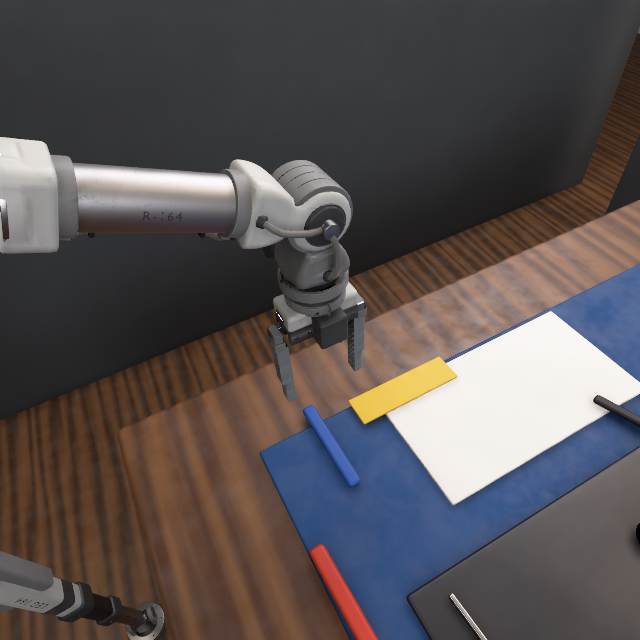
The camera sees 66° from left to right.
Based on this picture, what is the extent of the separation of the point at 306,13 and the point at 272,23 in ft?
0.337

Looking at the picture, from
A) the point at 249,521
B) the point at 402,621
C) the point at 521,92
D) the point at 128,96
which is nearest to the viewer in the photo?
the point at 402,621

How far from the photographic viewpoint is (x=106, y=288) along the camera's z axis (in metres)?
1.576

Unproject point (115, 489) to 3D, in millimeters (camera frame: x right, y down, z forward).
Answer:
(-633, 524, 1508)

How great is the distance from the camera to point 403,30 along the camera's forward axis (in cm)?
149.5

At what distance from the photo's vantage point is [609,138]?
2.772 m

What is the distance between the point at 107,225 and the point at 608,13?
7.364 feet

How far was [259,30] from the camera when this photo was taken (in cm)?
130.0

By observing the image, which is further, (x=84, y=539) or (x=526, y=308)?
(x=84, y=539)

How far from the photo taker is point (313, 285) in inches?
17.66

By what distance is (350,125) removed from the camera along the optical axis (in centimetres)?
162.1

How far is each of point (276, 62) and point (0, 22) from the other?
658 millimetres

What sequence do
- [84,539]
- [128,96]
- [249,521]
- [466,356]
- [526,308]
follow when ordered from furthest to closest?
[84,539], [128,96], [526,308], [466,356], [249,521]

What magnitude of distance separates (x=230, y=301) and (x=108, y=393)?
21.64 inches

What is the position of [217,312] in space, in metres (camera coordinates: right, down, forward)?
(-0.393, -0.029, 1.871)

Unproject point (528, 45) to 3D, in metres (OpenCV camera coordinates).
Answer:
(0.754, -0.992, 1.761)

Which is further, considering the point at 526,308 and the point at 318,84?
the point at 318,84

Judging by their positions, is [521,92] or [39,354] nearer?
[39,354]

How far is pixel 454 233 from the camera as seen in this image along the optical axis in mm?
2255

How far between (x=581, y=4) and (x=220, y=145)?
4.651 feet

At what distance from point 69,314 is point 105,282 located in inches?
6.27

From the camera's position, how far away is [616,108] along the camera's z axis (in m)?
3.014

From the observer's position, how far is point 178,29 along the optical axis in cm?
121.0
